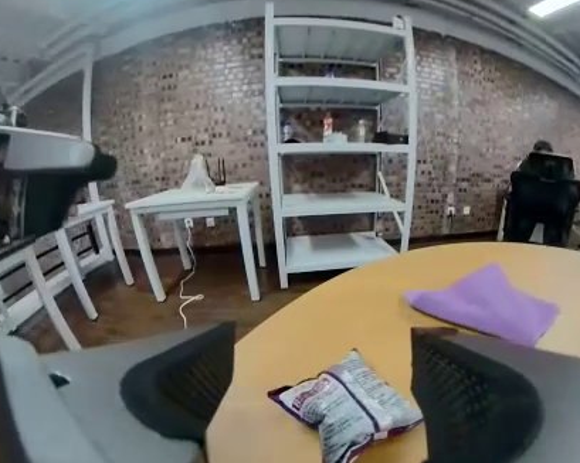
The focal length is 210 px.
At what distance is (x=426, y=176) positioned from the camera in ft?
6.203

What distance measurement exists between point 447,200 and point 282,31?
86.61 inches

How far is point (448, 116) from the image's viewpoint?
5.535 ft

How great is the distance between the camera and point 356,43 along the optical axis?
1232 mm

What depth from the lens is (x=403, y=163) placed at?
6.133ft

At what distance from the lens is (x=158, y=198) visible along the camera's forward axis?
134.5 centimetres

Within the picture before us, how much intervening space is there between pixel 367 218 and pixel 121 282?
245.6cm

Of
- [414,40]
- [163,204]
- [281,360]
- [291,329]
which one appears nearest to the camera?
[281,360]

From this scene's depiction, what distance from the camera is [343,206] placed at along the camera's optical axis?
4.656 feet

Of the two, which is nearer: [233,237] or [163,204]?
[163,204]

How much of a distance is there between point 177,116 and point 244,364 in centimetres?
237.5

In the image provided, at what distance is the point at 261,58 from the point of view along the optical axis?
1.687 metres

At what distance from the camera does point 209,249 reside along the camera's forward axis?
220.8 centimetres

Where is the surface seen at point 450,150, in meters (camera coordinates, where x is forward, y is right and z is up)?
(1.789, 1.652, 0.854)

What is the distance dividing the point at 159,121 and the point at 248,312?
2037 mm

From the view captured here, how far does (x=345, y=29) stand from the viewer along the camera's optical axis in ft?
3.421

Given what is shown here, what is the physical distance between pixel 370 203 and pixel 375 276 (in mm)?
1275

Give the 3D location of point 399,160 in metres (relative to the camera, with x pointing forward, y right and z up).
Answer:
(1.862, 1.052, 0.697)

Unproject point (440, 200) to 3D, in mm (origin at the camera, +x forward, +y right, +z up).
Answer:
(1953, 1600, 336)

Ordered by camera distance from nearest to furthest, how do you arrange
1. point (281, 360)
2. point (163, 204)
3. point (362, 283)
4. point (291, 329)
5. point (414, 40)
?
point (281, 360) → point (291, 329) → point (362, 283) → point (163, 204) → point (414, 40)

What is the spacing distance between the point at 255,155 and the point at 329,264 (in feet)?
4.008

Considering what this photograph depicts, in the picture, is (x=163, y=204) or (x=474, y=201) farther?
(x=474, y=201)

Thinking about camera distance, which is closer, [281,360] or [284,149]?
[281,360]
